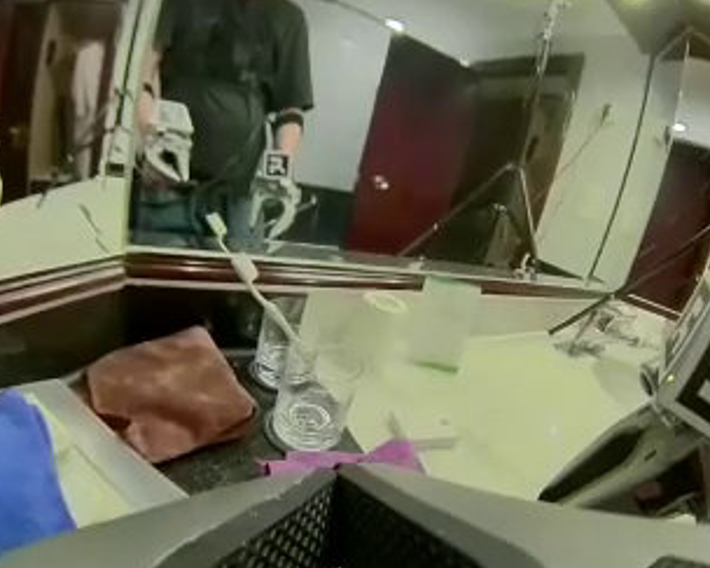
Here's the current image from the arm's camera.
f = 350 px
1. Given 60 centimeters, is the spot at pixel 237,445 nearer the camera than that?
yes
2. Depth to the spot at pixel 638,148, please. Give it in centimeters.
approx. 128.7 centimeters
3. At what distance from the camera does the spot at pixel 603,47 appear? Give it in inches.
approx. 53.6 inches
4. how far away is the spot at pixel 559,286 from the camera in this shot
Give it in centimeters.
approx. 84.0 centimeters
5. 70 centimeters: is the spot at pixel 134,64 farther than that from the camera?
no
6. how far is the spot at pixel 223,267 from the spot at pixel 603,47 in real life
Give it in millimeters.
approx. 2042 millimeters
